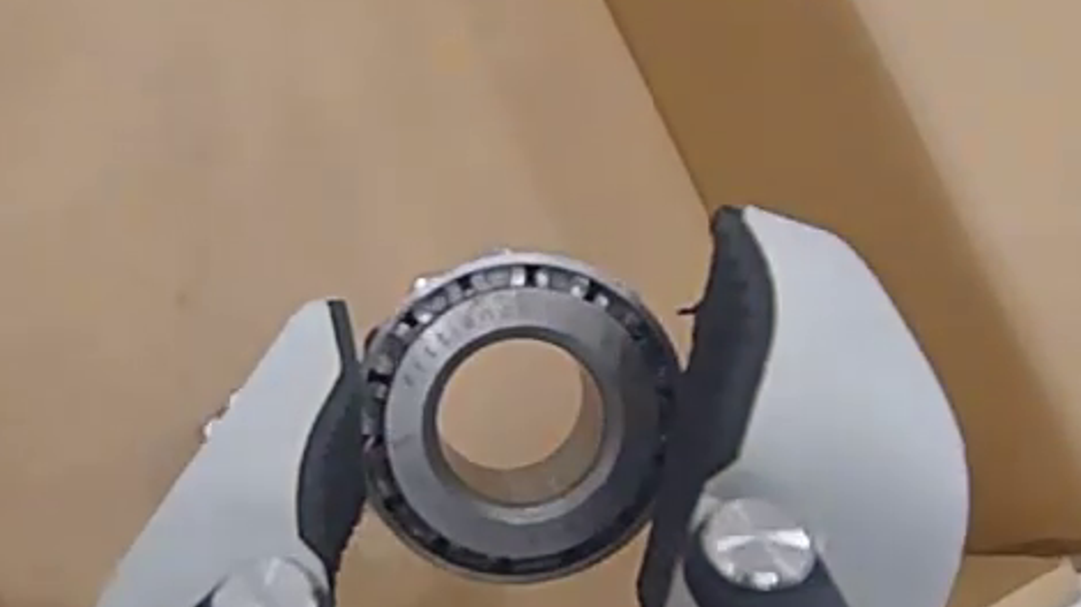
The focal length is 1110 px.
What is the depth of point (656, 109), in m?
0.265
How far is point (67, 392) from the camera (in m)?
0.231
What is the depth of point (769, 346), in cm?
9.9
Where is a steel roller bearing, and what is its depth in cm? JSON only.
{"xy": [511, 552], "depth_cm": 12.3}
